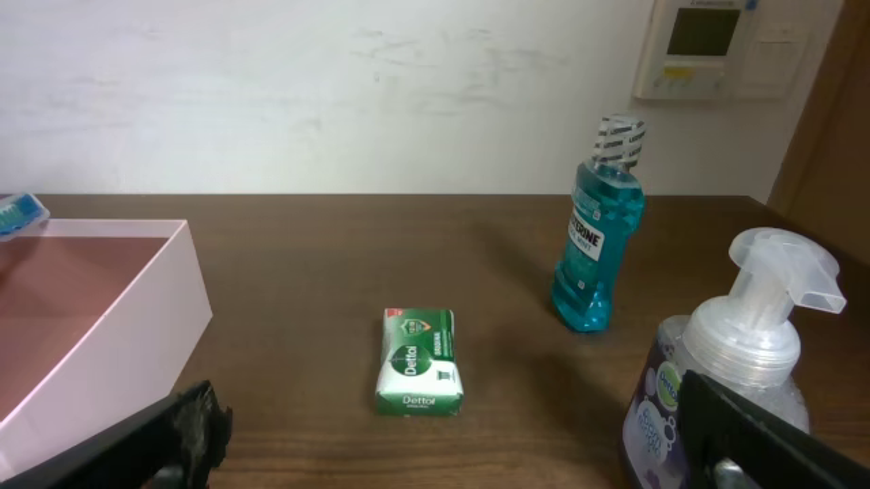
Suppose the green soap packet at (x=418, y=391) and the pump bottle at (x=732, y=341) swapped positions. From the camera's view, which side of the pump bottle at (x=732, y=341) would the green soap packet at (x=418, y=391) sit on, right or left?
a: left
b: right
b
To stack the pump bottle at (x=732, y=341) on top of the green soap packet at (x=418, y=391), which way across the picture must the pump bottle at (x=732, y=341) be moved, left or right?
a: right
b: left
b
Should a rope on the teal mouthwash bottle at (x=608, y=194) be pulled rightwards to centre it in the frame?
a: yes
b: no
b
In a 180-degree rotated copy of this photo, is the gripper to the left of the teal mouthwash bottle at (x=608, y=194)?
a: no
b: yes
a
If the camera's near clipping plane were pushed steadily outward, which of the pump bottle at (x=732, y=341) or the green soap packet at (x=418, y=391) would get clipped first?
a: the green soap packet
b: the pump bottle
b
